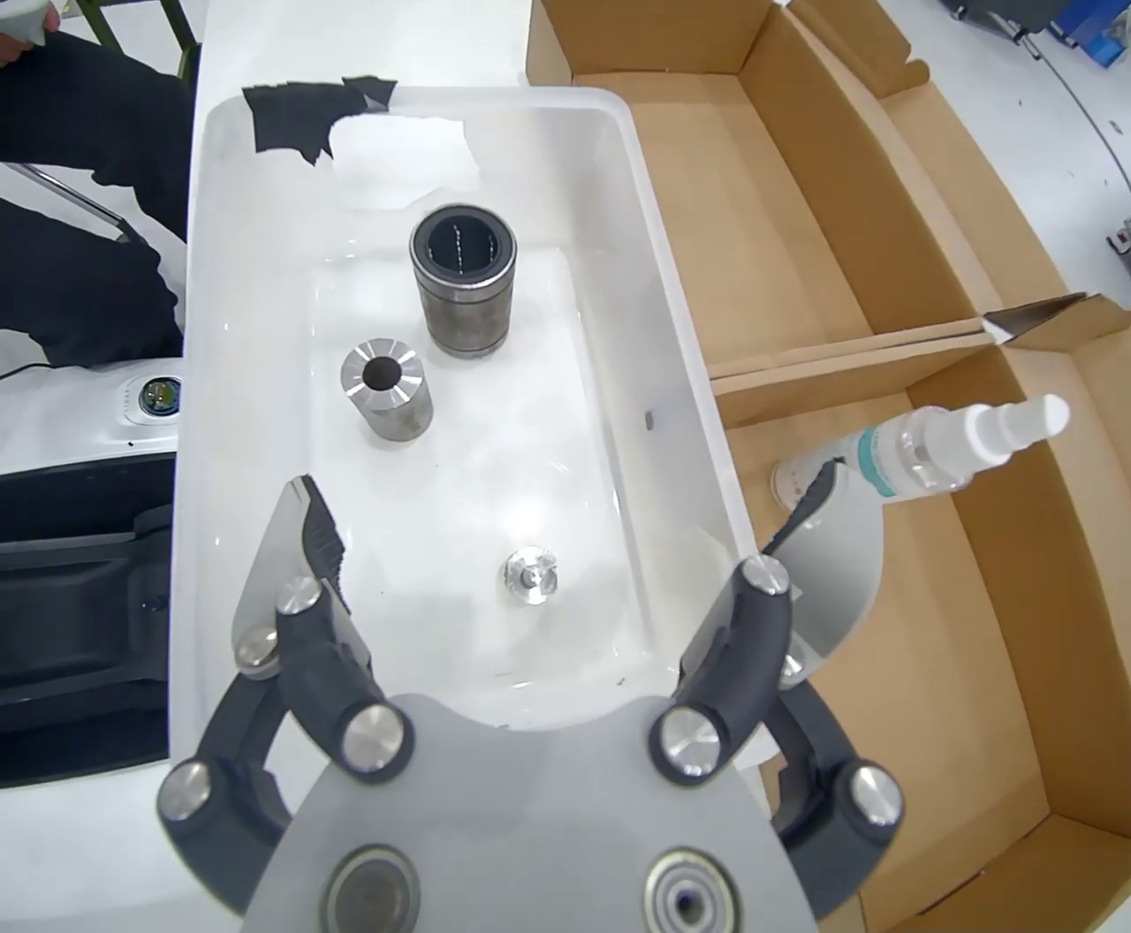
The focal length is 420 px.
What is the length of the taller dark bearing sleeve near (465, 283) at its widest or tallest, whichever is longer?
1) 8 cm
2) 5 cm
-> 1
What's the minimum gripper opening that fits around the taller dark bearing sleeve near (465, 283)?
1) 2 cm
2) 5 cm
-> 2
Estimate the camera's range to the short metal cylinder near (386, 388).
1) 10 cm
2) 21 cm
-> 2
